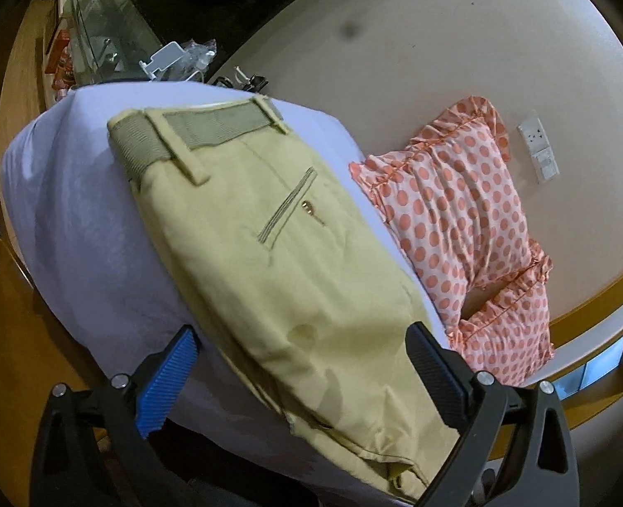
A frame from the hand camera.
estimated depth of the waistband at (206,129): 13 centimeters.
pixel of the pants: (289,276)
